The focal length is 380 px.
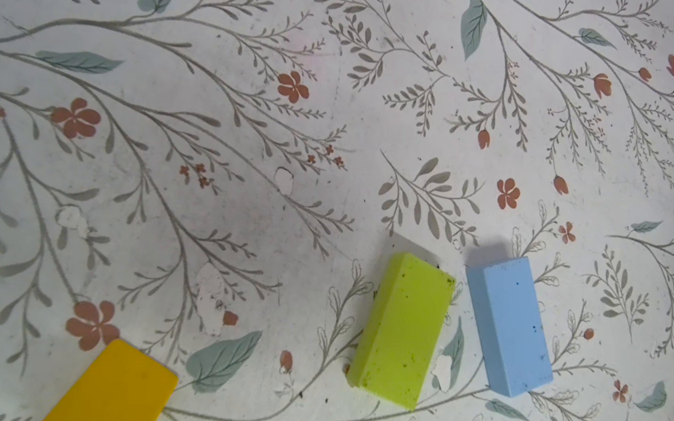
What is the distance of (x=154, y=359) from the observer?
0.489 feet

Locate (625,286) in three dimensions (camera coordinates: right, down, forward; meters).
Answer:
(0.177, 0.044, 0.235)

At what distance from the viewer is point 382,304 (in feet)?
0.566

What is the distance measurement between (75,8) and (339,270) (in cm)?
15.0

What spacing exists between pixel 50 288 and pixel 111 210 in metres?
0.035

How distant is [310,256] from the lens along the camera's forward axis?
17.6 centimetres

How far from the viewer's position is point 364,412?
172 mm

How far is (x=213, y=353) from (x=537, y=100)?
0.221 meters

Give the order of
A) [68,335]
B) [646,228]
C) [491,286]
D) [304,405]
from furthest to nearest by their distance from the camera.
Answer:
[646,228], [491,286], [304,405], [68,335]

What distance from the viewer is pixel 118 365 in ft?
0.456

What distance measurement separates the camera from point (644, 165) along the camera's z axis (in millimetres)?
256

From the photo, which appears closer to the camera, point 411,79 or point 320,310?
point 320,310

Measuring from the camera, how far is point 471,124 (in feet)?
0.712

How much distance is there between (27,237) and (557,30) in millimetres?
296

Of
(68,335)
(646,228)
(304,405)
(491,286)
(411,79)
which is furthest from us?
(646,228)

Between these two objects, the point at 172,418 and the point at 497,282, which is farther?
the point at 497,282

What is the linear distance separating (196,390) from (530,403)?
0.171 metres

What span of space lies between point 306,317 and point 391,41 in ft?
0.458

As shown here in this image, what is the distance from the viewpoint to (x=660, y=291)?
244 mm

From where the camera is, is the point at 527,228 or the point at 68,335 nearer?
the point at 68,335

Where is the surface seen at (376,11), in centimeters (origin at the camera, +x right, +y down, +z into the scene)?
(2.0, -9.6, 20.9)

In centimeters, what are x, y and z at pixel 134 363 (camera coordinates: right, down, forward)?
(-7.7, 5.5, 14.3)

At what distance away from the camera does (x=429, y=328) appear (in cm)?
17.3
